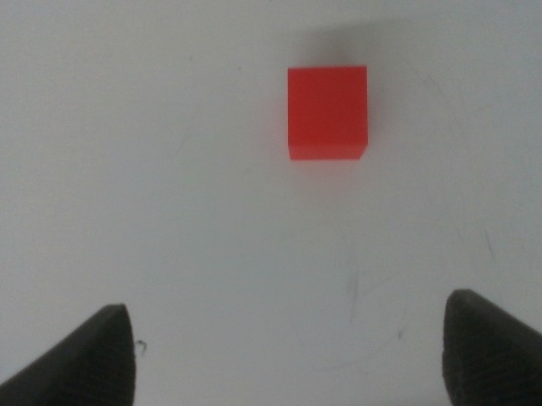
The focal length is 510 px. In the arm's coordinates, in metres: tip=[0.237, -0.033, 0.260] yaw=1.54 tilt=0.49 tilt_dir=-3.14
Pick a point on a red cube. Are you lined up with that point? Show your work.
Red cube: pixel (326, 112)
Spot straight below the gripper: (292, 290)
Offset right in the image ~ 0.024 m
Offset up in the image ~ 0.107 m
Image right, in the arm's axes = (cos(yaw), sin(yaw)) = (cos(1.54), sin(1.54)) = (0.031, 1.000)
Image up, in the arm's axes = (-sin(yaw), cos(yaw)) = (-1.000, 0.031)
Move = offset right * image right + offset up * image up = 0.024 * (0.031, 1.000) + 0.107 * (-1.000, 0.031) = (-0.106, 0.027) m
New position = tip + move = (0.237, -0.033) + (-0.106, 0.027) = (0.131, -0.006) m
Length of the move = sqrt((-0.106)**2 + 0.027**2) = 0.109 m
Lined up (within 0.02 m)? 0.109 >= 0.02, so no
